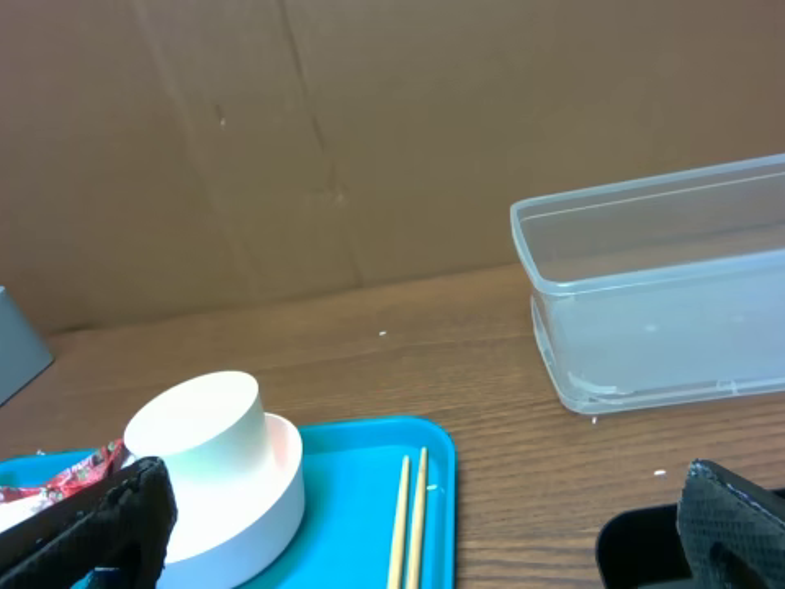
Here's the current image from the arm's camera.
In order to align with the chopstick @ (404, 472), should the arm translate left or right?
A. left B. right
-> A. left
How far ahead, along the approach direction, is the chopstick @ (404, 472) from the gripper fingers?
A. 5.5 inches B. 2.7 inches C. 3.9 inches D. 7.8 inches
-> D. 7.8 inches
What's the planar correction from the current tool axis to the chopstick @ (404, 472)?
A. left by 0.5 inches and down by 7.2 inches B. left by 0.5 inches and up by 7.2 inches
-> A. left by 0.5 inches and down by 7.2 inches
